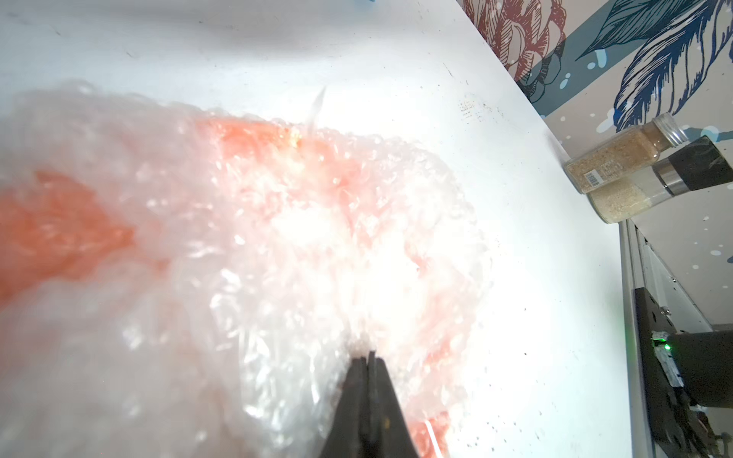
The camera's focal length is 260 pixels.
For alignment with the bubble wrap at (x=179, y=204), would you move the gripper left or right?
left

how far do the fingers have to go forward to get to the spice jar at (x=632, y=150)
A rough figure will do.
28 cm

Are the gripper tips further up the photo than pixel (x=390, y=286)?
no

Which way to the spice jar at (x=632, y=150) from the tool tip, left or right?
right

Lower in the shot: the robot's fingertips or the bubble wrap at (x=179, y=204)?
the robot's fingertips

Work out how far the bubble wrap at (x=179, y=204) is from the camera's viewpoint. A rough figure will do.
8 cm

